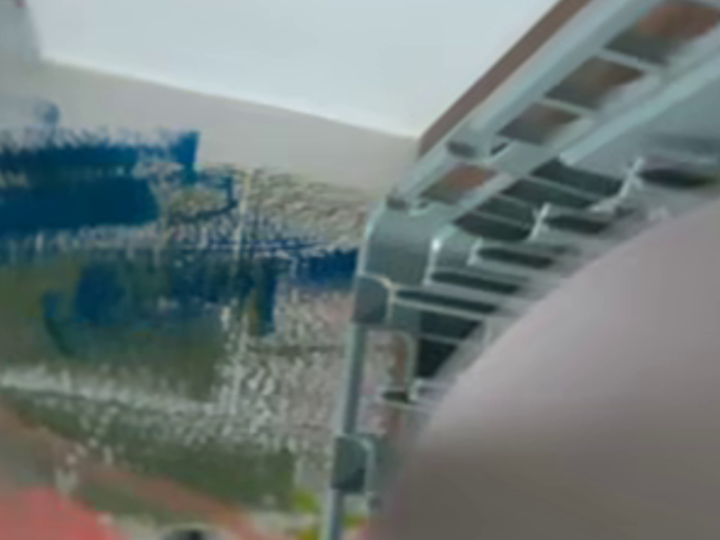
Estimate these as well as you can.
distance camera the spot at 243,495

Approximately 26.0 inches.

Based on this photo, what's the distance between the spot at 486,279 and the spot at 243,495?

They're about 12.9 inches apart.

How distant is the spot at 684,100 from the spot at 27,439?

Approximately 21.7 inches.

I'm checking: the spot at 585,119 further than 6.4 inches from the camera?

Yes.

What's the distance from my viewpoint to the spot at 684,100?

The camera is 10.5 inches from the spot at 684,100.

